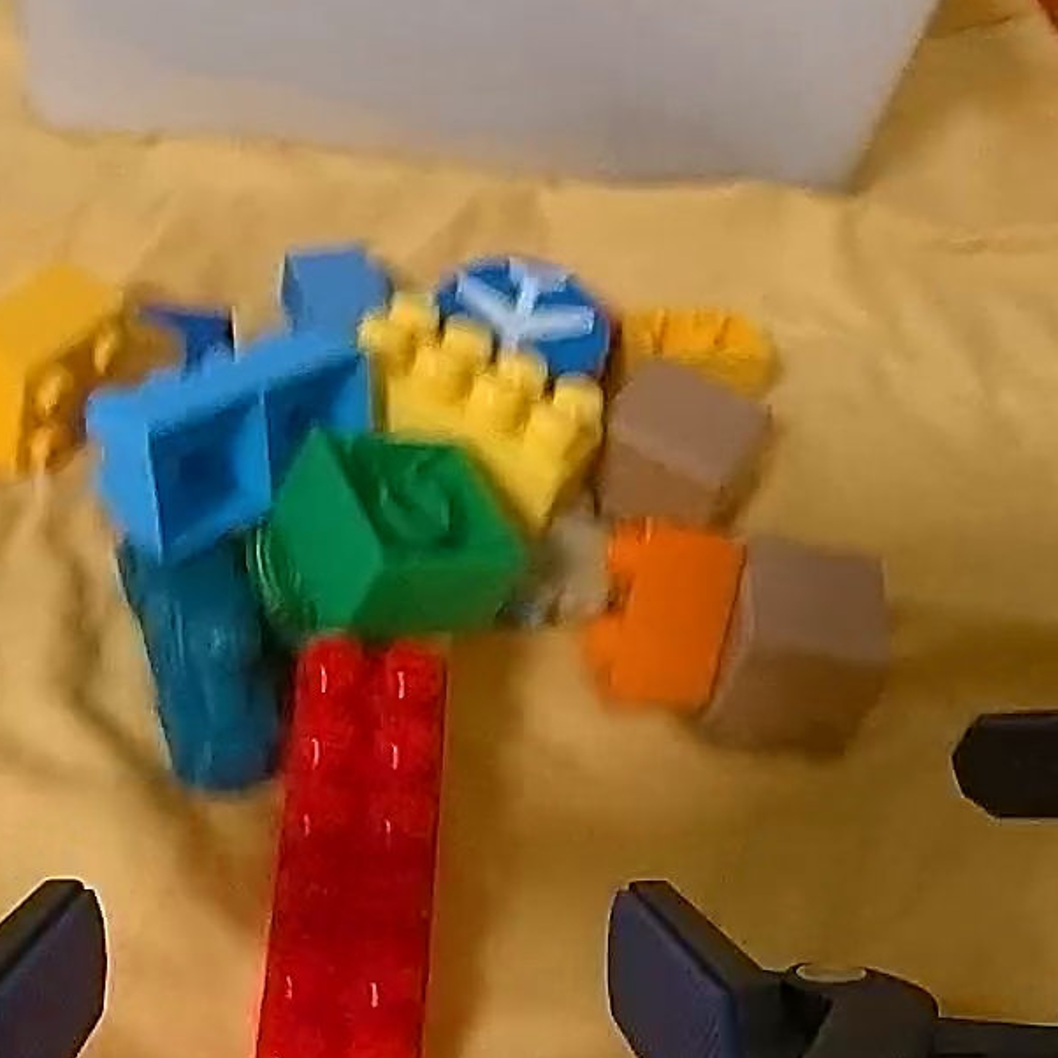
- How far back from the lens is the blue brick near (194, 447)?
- Approximately 213 millimetres
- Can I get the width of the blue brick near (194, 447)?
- Approximately 28 millimetres
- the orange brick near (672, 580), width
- Approximately 21 millimetres
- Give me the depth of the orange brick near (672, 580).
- Approximately 225 millimetres
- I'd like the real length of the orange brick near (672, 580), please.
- Approximately 32 millimetres
